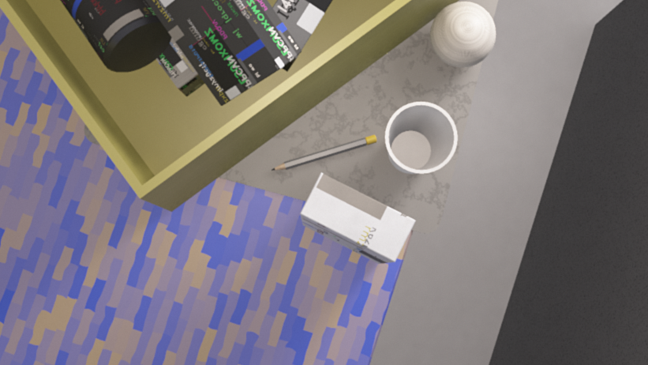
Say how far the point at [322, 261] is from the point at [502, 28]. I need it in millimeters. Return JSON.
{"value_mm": 1086}
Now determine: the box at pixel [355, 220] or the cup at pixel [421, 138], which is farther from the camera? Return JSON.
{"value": "cup"}
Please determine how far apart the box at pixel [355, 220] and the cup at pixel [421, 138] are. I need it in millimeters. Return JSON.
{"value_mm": 224}
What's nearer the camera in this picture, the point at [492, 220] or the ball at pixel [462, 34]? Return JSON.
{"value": "ball at pixel [462, 34]"}
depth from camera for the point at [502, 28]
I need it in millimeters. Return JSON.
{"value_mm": 1864}
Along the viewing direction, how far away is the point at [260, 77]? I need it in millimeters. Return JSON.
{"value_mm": 778}
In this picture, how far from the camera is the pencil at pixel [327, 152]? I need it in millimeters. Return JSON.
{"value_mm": 929}
